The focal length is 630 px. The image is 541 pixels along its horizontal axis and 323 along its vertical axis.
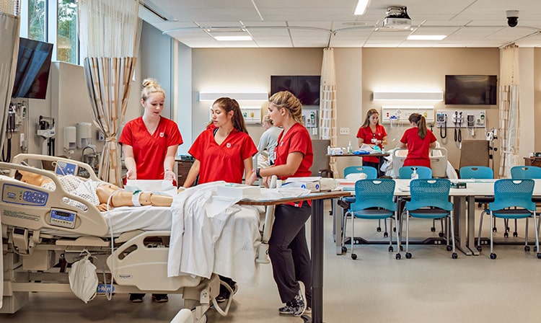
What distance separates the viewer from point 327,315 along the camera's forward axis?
440 centimetres

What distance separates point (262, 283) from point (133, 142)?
1.60 meters

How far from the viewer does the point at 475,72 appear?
39.3 feet

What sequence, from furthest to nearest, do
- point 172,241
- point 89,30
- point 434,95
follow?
point 434,95 → point 89,30 → point 172,241

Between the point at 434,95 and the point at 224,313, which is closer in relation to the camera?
the point at 224,313

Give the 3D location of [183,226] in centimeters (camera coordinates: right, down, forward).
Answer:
(-52, 38, 376)

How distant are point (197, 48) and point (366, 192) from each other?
671 centimetres

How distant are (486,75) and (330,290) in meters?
8.20

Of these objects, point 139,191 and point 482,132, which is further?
point 482,132

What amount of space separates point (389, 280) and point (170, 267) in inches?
93.5

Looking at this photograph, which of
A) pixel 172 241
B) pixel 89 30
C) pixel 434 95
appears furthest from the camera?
pixel 434 95

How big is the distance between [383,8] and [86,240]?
17.3ft

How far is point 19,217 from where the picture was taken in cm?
391

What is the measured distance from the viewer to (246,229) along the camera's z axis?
148 inches

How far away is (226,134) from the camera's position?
4531 millimetres

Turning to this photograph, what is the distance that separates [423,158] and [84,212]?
545cm

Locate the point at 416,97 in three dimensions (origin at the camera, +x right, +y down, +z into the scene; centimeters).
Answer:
(274, -120, 1184)

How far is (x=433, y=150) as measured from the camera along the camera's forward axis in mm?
10242

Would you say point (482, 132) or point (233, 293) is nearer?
point (233, 293)

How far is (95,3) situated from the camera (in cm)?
629

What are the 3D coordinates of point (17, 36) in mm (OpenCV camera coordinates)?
(-1565, -775, 3908)

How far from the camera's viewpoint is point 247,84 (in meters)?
12.1

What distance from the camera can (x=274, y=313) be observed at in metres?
4.45
